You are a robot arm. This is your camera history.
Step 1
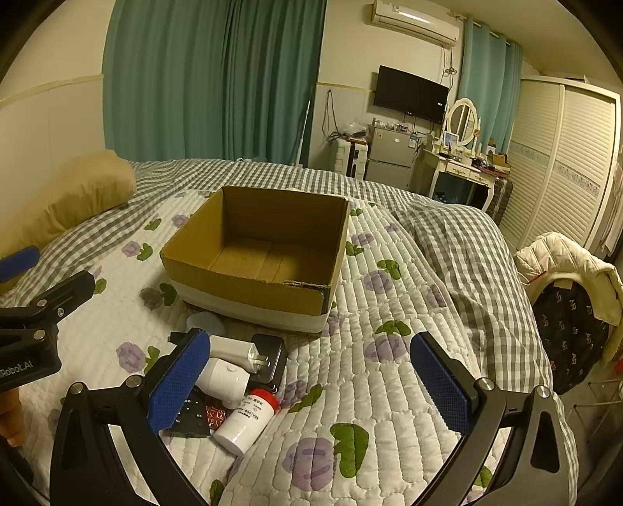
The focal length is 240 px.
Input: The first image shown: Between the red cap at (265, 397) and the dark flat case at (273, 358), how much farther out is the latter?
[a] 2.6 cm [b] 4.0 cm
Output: b
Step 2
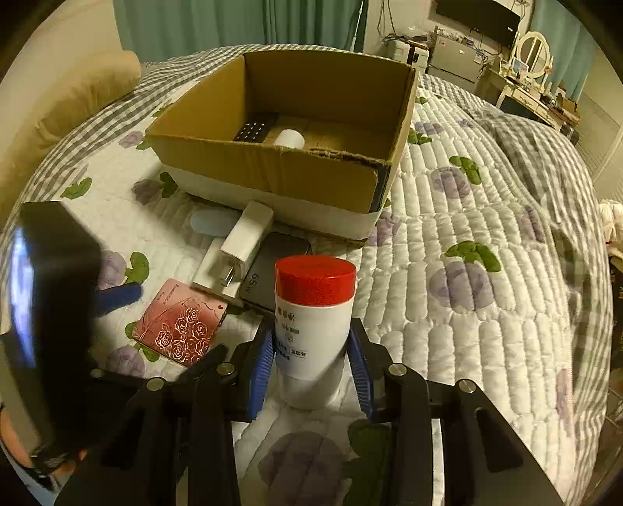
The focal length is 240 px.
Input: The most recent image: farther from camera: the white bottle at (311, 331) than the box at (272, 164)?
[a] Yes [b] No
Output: b
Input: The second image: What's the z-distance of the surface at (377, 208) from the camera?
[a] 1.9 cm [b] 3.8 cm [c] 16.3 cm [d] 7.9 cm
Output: c
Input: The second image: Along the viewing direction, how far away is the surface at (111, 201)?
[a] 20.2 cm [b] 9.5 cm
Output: a
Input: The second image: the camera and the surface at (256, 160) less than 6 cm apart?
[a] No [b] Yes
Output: a
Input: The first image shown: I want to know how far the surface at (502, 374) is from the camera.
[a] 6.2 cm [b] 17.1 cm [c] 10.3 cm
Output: b
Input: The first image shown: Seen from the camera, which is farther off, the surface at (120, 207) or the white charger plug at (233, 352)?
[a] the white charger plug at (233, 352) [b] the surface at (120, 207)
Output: b
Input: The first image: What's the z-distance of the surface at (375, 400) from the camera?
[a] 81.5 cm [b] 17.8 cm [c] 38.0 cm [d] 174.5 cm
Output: b
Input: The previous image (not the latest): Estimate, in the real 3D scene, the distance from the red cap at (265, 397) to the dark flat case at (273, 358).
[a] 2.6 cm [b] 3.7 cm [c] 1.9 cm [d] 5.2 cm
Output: d
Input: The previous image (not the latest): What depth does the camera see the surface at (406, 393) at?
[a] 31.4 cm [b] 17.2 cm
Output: b
